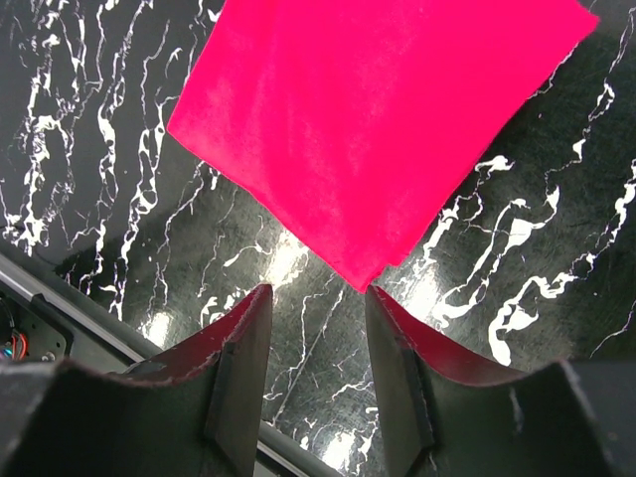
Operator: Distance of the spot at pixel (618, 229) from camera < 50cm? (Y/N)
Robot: Y.
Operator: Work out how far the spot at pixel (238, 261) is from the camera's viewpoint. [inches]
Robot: Approx. 13.4in.
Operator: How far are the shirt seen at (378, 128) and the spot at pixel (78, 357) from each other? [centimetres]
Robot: Approx. 40.6cm.
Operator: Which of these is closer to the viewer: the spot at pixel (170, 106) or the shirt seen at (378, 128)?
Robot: The shirt seen at (378, 128).
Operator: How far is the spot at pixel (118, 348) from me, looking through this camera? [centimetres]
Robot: Approx. 41.1cm.
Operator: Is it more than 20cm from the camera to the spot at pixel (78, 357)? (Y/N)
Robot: Y.
